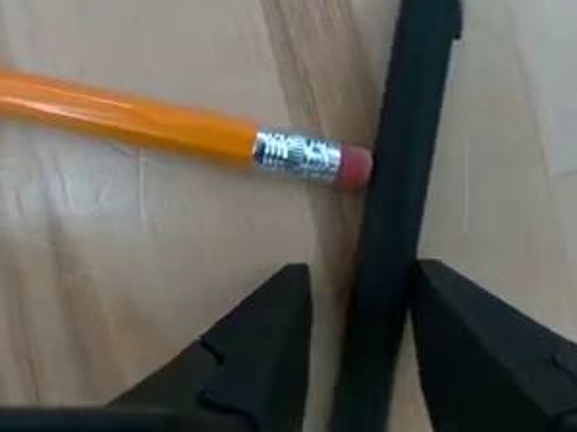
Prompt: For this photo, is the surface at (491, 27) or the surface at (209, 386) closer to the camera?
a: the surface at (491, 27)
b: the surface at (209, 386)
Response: b: the surface at (209, 386)

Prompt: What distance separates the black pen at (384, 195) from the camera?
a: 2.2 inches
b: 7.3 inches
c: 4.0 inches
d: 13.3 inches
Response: c: 4.0 inches

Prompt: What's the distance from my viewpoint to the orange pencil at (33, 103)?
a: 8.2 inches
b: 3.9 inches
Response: b: 3.9 inches

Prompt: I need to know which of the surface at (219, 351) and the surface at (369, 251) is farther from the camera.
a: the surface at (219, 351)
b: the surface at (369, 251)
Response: b: the surface at (369, 251)

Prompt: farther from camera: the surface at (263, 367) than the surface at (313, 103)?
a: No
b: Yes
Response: a: No

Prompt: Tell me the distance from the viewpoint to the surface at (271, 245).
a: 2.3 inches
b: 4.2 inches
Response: b: 4.2 inches

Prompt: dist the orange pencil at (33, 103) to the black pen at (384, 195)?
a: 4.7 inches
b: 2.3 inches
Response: b: 2.3 inches

